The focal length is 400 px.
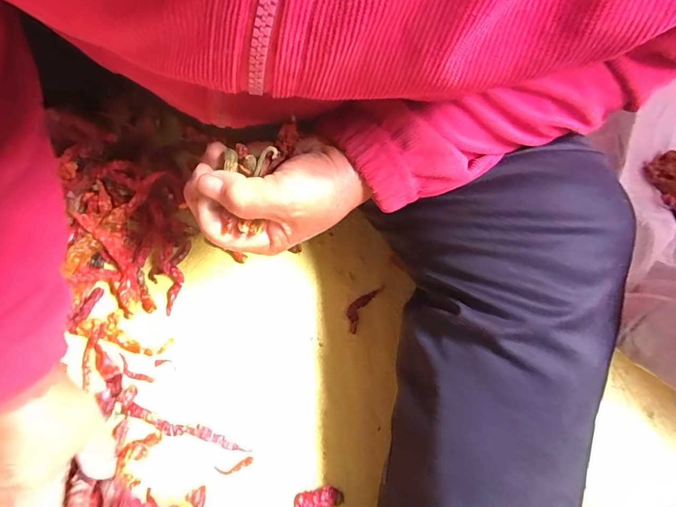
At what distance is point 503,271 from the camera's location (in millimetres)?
231

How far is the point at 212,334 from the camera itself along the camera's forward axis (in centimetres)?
34.7

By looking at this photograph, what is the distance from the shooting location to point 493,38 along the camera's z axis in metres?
0.127

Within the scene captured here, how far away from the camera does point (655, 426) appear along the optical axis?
346mm

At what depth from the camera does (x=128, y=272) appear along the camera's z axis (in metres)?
0.339

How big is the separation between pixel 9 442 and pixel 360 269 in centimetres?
26.7

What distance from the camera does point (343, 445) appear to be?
1.065ft

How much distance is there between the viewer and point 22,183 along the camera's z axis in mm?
201

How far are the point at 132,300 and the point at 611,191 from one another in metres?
0.355

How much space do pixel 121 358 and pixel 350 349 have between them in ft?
0.628

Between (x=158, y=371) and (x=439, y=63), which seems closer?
(x=439, y=63)

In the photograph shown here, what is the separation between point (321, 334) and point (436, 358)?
5.03 inches

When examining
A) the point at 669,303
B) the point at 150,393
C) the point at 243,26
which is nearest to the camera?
the point at 243,26

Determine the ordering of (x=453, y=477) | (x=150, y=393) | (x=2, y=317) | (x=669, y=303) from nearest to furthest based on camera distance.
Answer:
1. (x=2, y=317)
2. (x=453, y=477)
3. (x=669, y=303)
4. (x=150, y=393)

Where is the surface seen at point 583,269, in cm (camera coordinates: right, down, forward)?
(13.6, 0.8, 23.0)

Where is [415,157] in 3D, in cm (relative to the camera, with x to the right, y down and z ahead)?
(4.2, -5.3, 21.6)

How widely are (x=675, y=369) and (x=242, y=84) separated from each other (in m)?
0.293

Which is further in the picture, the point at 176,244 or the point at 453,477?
the point at 176,244

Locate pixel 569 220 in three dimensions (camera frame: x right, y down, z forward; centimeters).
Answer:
(13.1, -1.9, 23.2)

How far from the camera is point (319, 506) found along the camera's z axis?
0.300 m

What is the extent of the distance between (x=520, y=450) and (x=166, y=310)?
0.924 feet

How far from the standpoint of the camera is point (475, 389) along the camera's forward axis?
0.229 metres
